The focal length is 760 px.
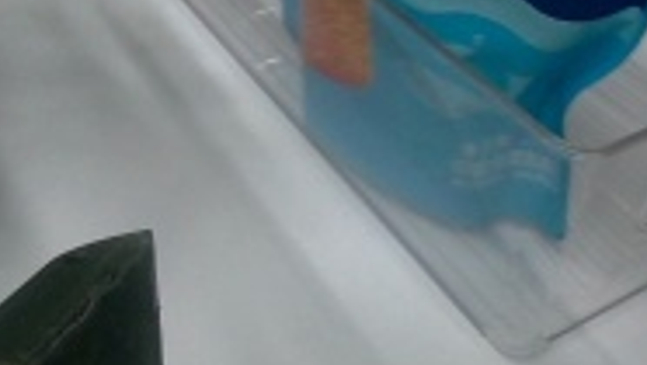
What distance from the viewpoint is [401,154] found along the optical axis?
23.1 centimetres

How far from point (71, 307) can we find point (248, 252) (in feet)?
0.548

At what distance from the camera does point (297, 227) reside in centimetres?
25.2

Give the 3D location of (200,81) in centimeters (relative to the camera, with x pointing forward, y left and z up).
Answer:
(31.5, 4.9, 4.0)

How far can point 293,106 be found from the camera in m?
0.293

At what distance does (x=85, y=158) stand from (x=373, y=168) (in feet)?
0.345

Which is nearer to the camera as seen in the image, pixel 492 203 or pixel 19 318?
pixel 19 318

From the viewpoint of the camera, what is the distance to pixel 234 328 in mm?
221

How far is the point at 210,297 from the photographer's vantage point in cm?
23.0

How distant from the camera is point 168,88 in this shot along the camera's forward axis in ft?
1.025

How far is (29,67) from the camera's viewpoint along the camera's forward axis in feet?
1.058

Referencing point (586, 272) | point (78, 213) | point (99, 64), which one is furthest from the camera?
point (99, 64)

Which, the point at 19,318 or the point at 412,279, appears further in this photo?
the point at 412,279

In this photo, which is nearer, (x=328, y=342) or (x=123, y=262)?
(x=123, y=262)

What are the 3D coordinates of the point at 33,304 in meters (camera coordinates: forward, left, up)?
(0.078, 0.029, -0.013)

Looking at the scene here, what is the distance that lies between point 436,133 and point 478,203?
2.2 centimetres

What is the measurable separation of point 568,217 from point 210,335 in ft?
0.351

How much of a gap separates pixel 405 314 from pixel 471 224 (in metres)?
0.034

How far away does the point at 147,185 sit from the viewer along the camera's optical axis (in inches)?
10.54

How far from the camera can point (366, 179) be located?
260 mm

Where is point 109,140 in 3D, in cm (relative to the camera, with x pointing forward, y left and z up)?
(28.6, 7.8, 1.5)

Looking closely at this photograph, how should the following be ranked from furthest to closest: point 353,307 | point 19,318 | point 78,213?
point 78,213, point 353,307, point 19,318

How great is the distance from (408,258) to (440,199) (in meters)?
0.027
